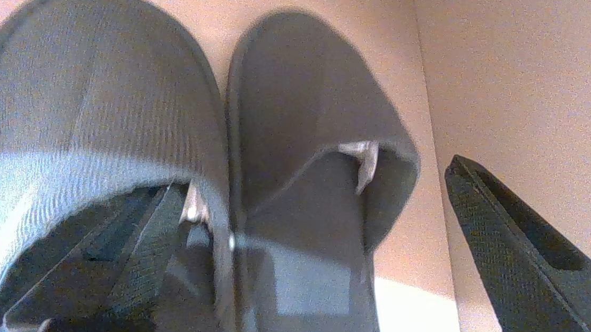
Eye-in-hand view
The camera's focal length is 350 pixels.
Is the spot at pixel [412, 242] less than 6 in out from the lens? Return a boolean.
False
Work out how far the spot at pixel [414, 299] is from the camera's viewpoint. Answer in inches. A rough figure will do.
10 in.
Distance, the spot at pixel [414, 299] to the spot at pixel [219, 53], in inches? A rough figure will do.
9 in.
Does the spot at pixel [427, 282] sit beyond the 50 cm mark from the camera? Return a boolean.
False
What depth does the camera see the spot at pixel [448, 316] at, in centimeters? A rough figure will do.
26 cm.
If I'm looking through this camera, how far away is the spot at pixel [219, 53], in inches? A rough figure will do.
10 in.
